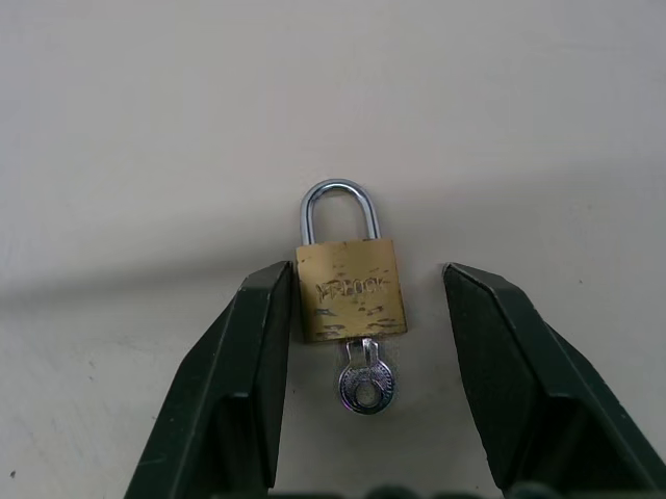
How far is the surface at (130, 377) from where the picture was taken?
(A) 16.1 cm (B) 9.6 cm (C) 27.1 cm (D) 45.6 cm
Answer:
B
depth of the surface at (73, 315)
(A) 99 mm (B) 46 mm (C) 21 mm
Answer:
A
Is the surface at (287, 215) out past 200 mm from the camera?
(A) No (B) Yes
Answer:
A
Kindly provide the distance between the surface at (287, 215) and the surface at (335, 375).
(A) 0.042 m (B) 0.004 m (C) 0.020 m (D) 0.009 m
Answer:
A
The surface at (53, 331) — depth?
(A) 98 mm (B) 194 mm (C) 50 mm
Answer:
A
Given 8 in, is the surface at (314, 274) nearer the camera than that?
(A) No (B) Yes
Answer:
B
